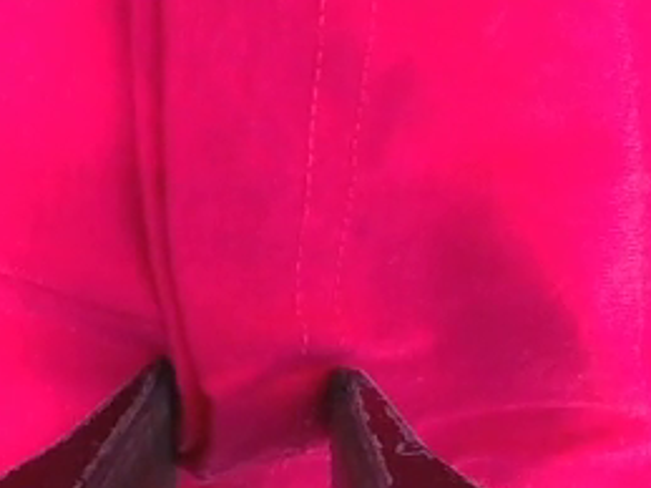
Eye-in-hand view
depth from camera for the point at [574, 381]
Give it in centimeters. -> Roughly 16.0 centimeters from the viewpoint.
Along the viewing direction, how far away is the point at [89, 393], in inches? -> The depth is 6.0 inches.
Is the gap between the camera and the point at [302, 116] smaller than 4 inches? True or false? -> False
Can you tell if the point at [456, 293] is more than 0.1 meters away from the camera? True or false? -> True
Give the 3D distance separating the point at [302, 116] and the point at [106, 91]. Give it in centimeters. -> It's about 2.7 centimeters.
